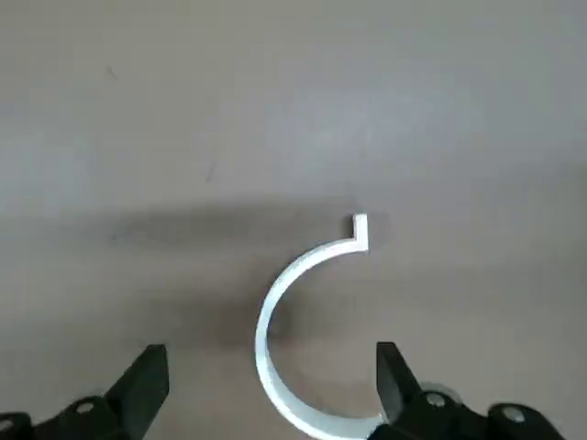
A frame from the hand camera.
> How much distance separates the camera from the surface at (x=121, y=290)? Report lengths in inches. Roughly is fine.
The camera is 10 inches from the surface at (x=121, y=290).
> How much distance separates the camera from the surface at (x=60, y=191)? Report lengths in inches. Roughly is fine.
The camera is 10 inches from the surface at (x=60, y=191).
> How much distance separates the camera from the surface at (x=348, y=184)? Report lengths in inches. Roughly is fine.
The camera is 10 inches from the surface at (x=348, y=184).
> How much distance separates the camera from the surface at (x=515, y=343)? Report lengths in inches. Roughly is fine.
The camera is 10 inches from the surface at (x=515, y=343).
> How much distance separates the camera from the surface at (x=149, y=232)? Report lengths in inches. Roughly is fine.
The camera is 10 inches from the surface at (x=149, y=232).
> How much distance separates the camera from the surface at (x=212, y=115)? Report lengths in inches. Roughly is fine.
The camera is 10 inches from the surface at (x=212, y=115).
